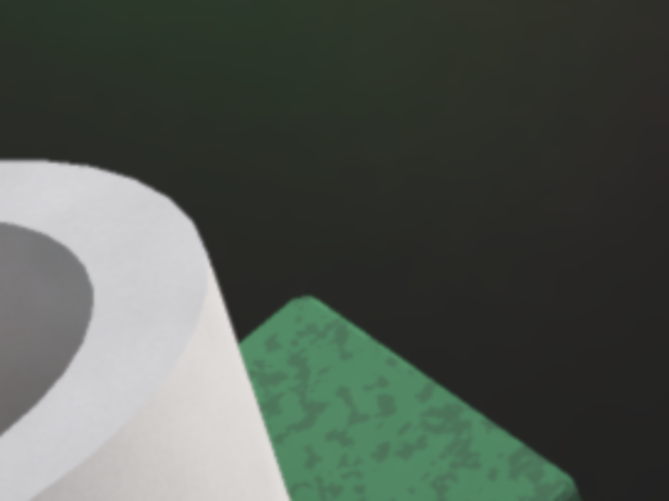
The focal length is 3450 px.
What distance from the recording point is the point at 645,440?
0.633 meters

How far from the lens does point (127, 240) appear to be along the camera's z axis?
439mm

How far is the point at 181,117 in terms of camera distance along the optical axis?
0.605 metres

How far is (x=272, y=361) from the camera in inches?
19.66
